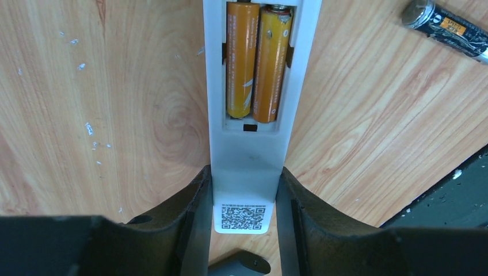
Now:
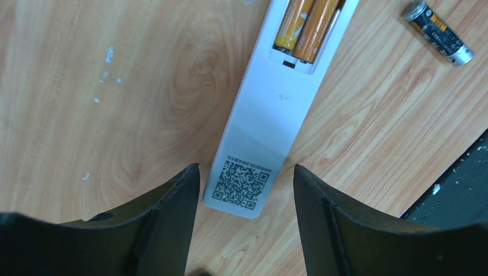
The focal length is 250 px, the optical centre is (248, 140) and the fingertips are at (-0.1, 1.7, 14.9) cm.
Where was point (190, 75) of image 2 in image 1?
[169, 129]
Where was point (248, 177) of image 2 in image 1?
[247, 213]
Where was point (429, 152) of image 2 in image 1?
[447, 146]
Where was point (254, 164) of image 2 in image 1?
[248, 205]
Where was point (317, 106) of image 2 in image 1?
[308, 131]
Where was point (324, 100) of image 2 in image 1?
[315, 124]
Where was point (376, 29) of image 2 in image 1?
[367, 41]
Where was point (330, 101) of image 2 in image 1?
[321, 123]
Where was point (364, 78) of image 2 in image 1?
[359, 94]
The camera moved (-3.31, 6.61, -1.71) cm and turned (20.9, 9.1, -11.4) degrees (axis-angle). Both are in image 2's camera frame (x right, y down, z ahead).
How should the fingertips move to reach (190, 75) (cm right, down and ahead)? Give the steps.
Match in image 1: (169, 129)
Lens distortion: small
Without the rotation = (169, 129) rotated by (-20.9, -9.1, 11.4) degrees = (113, 203)
Parallax in y = 203 − 75 = 128 px
Pixels from centre = 203 − 140 = 63 px
Depth = (focal length × move down − pixels from centre × move ahead) / parallax = (250 × 6.61 − 63 × (-1.71)) / 128 = (1652.5 − (-107.73)) / 128 = 1760.23 / 128 = 13.8 cm
Right of the camera = (x − centre x) × depth / focal length = (190 − 248) × 13.8 / 250 = -3.2 cm
Down from the camera = (y − centre y) × depth / focal length = (75 − 140) × 13.8 / 250 = -3.6 cm
Offset = (right, down, depth) − fingertips = (-3.2, -3.6, 13.8) − (-0.1, 1.7, 14.9) = (-3.1, -5.3, -1.1) cm
Would closing now pinch that exact spot? no
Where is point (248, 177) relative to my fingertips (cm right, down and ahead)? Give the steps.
Match in image 1: (247, 213)
Lens distortion: small
Without the rotation = (247, 213) rotated by (-20.9, -9.1, 11.4) degrees = (174, 325)
Parallax in y = 325 − 177 = 148 px
Pixels from centre = 325 − 140 = 185 px
Depth = (focal length × move down − pixels from centre × move ahead) / parallax = (250 × 6.61 − 185 × (-1.71)) / 148 = (1652.5 − (-316.35)) / 148 = 1968.85 / 148 = 13.3 cm
Right of the camera = (x − centre x) × depth / focal length = (248 − 248) × 13.3 / 250 = 0.0 cm
Down from the camera = (y − centre y) × depth / focal length = (177 − 140) × 13.3 / 250 = 2.0 cm
Offset = (right, down, depth) − fingertips = (0.0, 2.0, 13.3) − (-0.1, 1.7, 14.9) = (0.1, 0.3, -1.6) cm
Would closing now pinch that exact spot? maybe
